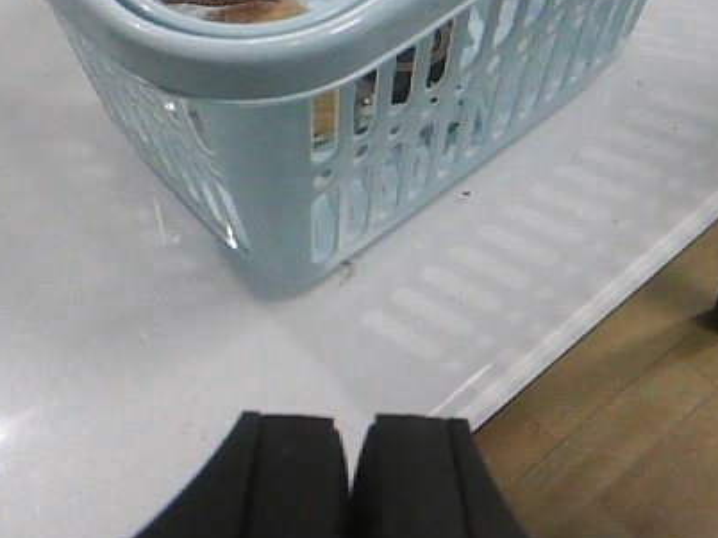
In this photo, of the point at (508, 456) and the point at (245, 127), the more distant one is the point at (508, 456).
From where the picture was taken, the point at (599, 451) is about 120 cm away.
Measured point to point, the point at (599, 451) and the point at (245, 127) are 102 cm apart.
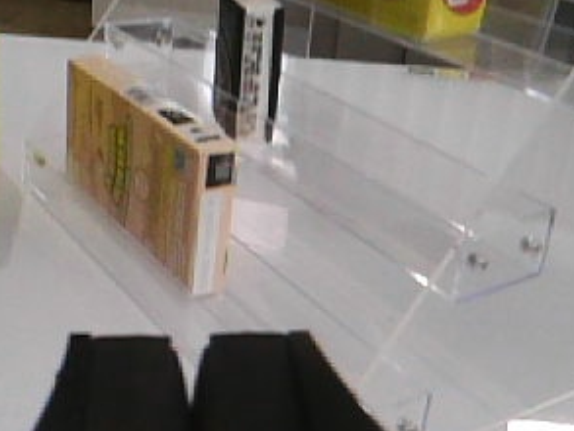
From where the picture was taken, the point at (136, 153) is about 52 cm away.
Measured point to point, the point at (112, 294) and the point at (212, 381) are 41 cm apart.
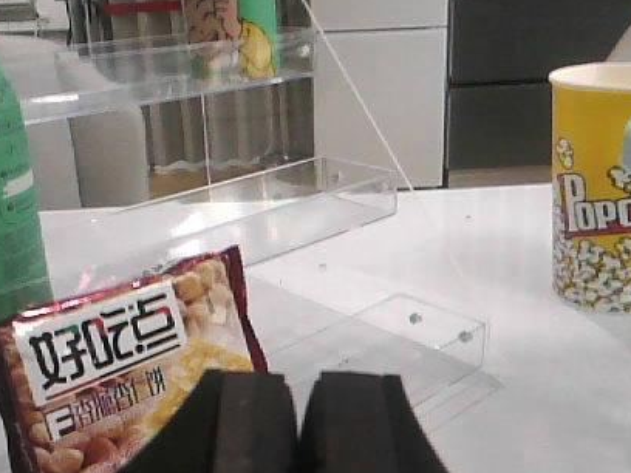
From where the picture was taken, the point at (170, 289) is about 38 cm away.
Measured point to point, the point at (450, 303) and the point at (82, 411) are 37 cm apart.
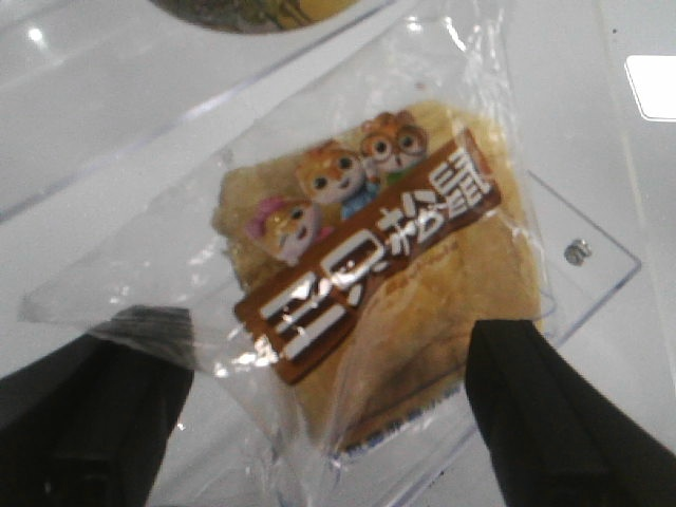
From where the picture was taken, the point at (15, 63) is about 40 cm away.
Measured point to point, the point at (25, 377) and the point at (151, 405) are 2 cm apart.
